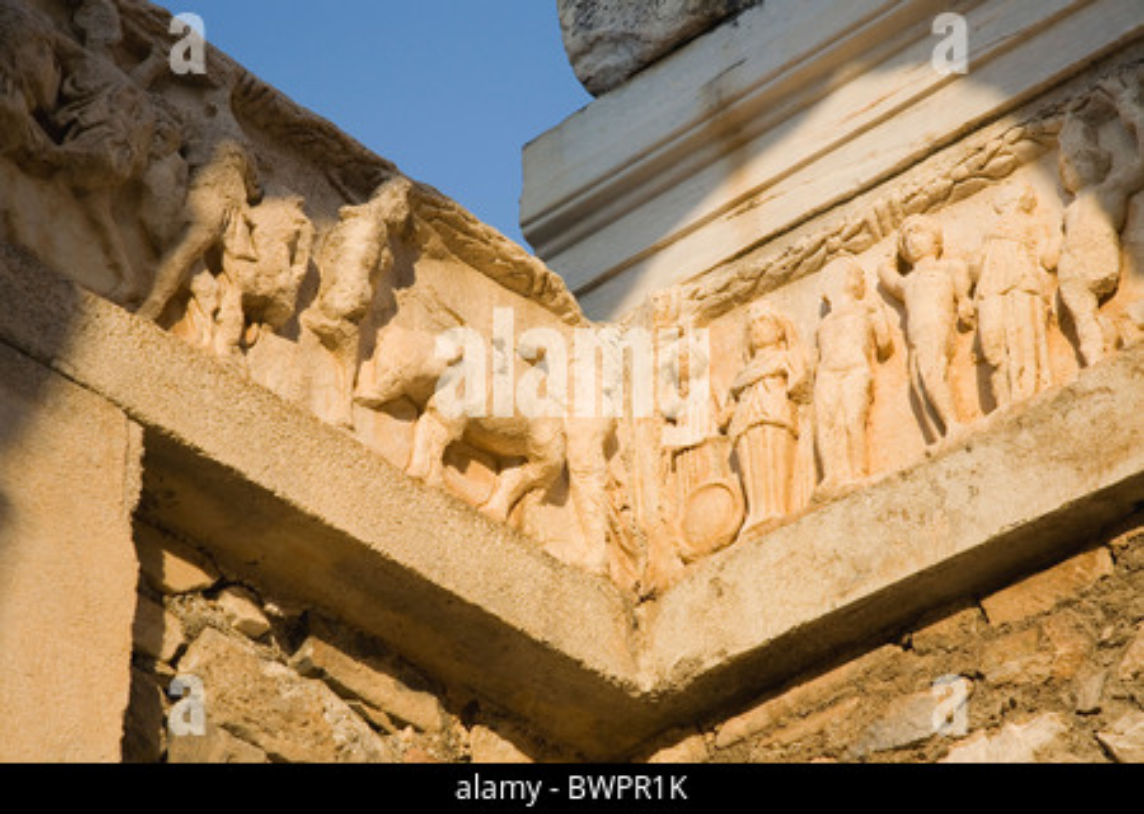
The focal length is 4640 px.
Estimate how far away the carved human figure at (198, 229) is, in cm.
1015.6
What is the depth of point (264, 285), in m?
10.312
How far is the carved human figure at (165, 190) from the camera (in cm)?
999.2
